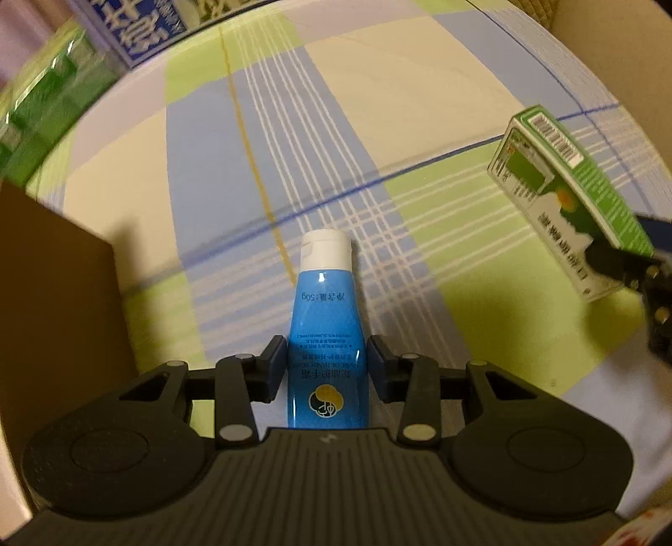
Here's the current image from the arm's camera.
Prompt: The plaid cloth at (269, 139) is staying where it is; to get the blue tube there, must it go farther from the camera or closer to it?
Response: farther

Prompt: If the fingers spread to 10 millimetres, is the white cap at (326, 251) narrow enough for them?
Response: Nope

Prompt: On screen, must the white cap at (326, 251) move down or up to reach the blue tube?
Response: down

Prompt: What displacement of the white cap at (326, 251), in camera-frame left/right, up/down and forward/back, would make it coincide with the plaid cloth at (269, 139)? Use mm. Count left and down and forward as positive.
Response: (43, -87, 56)

